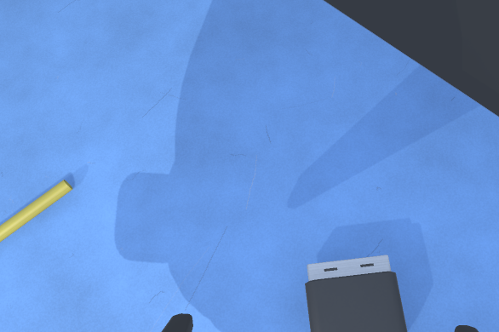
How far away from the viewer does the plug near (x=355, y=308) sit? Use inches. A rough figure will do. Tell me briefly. 6 inches or so.
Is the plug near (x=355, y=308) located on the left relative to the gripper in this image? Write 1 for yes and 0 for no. 0
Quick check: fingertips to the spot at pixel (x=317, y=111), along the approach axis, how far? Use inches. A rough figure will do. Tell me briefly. Approximately 4 inches.
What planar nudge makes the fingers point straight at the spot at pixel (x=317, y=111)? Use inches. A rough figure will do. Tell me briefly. Jog 0 inches left and 2 inches up.
